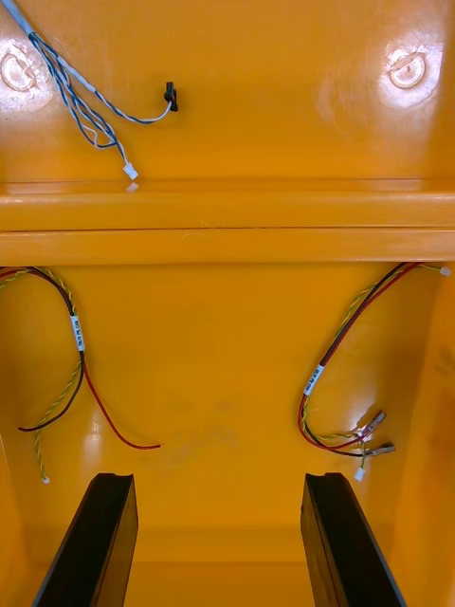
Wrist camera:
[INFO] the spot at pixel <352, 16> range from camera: 190 mm.
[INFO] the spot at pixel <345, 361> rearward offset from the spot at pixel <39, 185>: 40 mm.
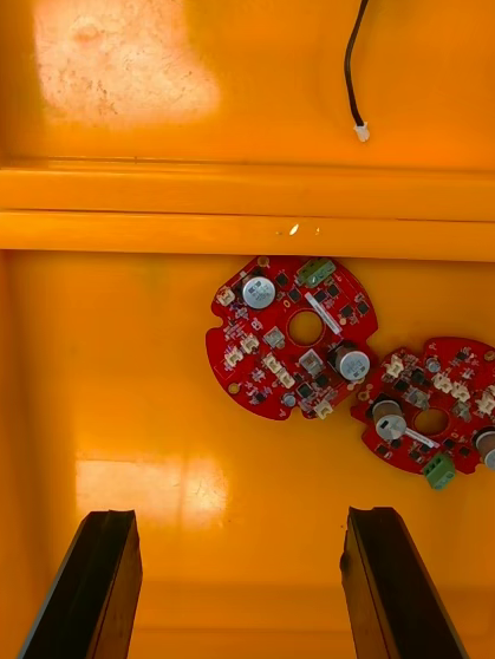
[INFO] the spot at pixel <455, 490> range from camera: 288 mm.
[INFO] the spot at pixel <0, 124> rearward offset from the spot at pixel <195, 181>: 49 mm.
